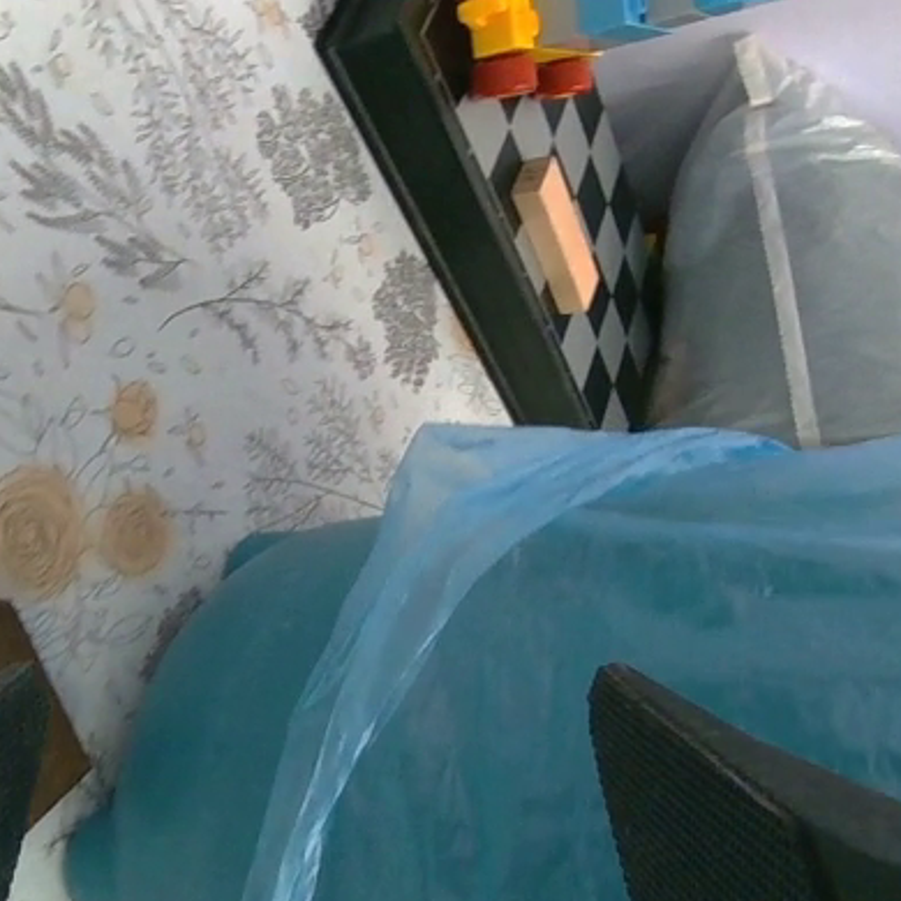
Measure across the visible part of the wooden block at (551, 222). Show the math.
Physical size ≈ 7.8 cm
Opposite edges: (531, 163), (583, 311)
Size in pixels = √((583 − 531)² + (311 − 163)²) = 157 px
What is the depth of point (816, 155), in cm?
53.7
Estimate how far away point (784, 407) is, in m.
0.540
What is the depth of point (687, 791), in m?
0.111
